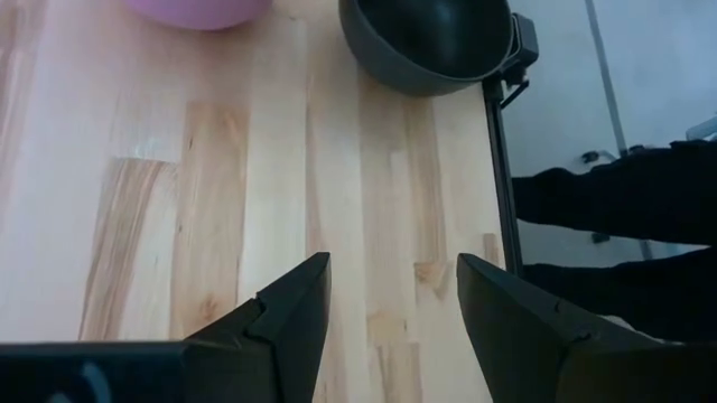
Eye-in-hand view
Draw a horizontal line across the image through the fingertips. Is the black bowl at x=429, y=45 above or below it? Above
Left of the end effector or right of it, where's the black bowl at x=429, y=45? Right
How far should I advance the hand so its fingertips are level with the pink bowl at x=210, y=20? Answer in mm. About 159 mm
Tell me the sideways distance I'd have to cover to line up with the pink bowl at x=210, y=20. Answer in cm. Left 10.7 cm
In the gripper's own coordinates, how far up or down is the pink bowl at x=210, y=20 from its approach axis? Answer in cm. Up 8.8 cm
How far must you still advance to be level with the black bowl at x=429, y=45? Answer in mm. About 276 mm
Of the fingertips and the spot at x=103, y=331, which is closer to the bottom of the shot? The spot at x=103, y=331
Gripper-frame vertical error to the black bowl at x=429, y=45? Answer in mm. Up 81 mm
